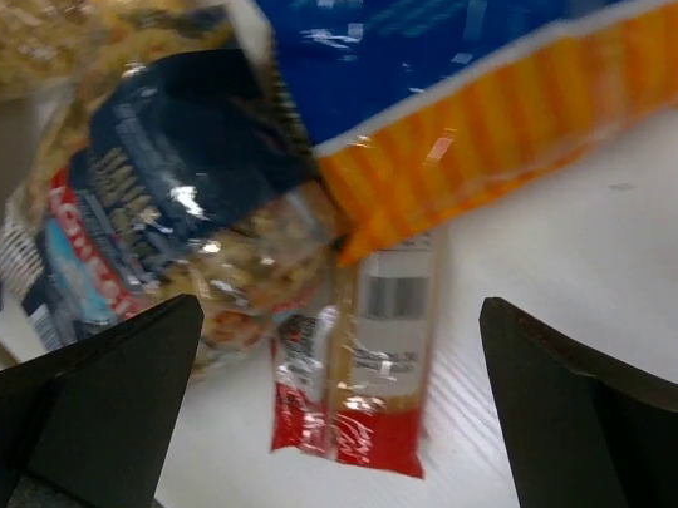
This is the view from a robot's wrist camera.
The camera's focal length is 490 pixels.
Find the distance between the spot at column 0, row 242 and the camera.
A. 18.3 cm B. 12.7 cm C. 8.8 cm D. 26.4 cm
D.
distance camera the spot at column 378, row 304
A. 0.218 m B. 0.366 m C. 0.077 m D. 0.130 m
A.
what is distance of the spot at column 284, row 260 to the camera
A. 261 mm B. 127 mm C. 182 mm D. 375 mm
C.
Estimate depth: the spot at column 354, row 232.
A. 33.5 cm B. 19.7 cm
B.
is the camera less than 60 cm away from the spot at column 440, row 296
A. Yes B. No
A.
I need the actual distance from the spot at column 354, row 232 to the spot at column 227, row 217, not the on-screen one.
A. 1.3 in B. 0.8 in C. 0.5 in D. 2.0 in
D.
